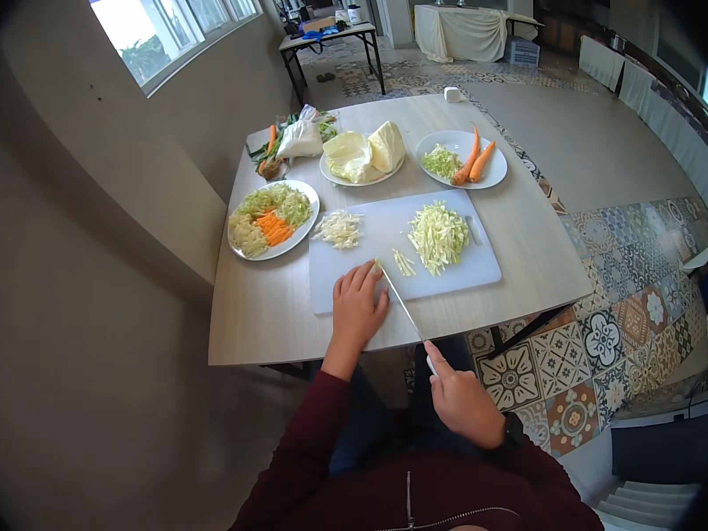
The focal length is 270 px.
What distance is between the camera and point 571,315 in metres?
1.013

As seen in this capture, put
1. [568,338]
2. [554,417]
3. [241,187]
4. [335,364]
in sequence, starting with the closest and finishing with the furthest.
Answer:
[335,364] < [241,187] < [554,417] < [568,338]

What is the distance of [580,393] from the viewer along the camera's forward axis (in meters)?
0.814

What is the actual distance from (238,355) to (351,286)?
0.258 meters

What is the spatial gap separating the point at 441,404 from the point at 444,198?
416 mm

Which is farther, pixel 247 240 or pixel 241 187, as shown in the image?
pixel 241 187

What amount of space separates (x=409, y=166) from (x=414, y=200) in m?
0.122

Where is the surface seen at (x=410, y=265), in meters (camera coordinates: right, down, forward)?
(0.101, 0.001, 0.482)

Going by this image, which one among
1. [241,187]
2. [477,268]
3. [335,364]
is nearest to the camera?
[335,364]

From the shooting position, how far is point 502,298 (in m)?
0.432

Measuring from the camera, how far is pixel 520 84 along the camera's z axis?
85.97 inches

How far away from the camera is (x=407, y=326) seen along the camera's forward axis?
0.443m

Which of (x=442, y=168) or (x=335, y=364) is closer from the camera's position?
(x=335, y=364)

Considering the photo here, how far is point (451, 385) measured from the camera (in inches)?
11.56

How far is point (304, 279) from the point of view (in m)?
0.517

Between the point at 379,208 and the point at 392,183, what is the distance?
0.091 meters

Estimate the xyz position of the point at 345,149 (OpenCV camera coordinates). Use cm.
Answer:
(-1.9, -28.4, 62.3)

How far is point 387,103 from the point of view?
0.815 m

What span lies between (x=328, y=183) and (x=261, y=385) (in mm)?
717

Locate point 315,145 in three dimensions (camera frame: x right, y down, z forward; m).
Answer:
(-0.101, -0.321, 0.675)

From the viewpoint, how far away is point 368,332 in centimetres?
42.5

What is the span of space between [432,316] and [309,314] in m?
0.218

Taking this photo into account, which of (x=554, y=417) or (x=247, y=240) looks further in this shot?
(x=554, y=417)
